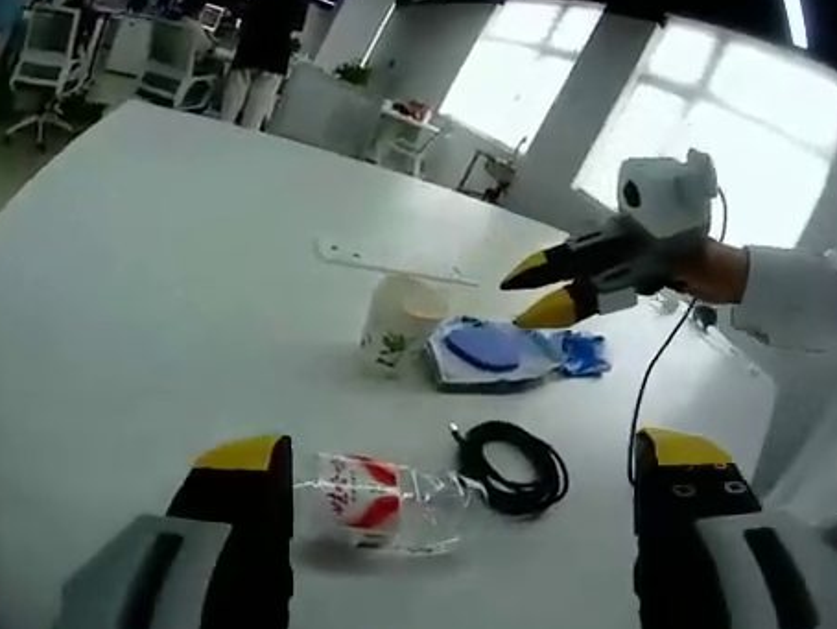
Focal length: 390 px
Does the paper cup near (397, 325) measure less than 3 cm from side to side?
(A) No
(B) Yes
(A)
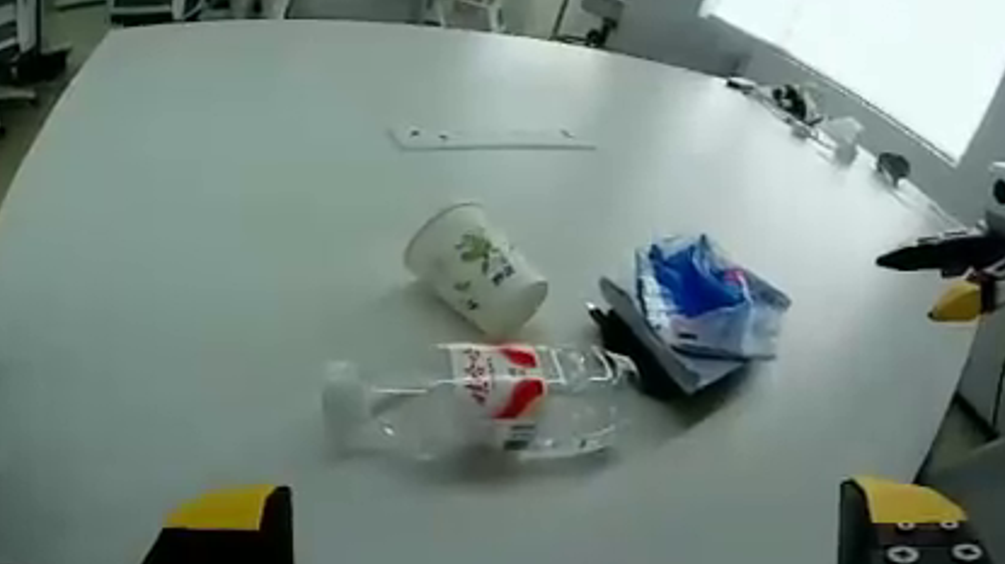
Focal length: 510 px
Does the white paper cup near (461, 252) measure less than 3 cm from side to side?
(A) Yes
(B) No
(B)
